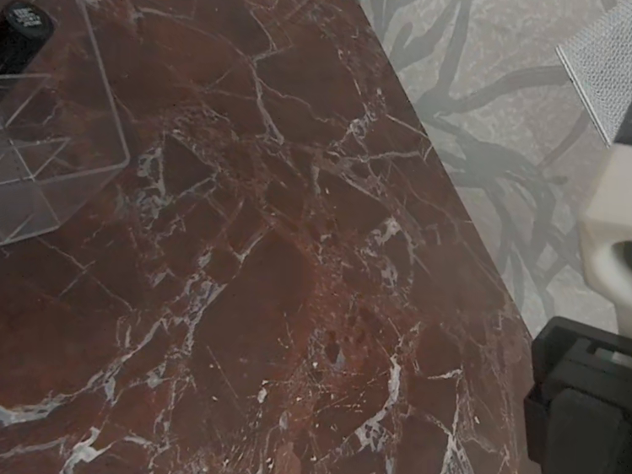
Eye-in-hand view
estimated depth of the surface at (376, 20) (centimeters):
83.3
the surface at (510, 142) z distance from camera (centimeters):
74.4
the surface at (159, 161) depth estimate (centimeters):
43.4
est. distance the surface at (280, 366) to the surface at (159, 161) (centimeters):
15.5
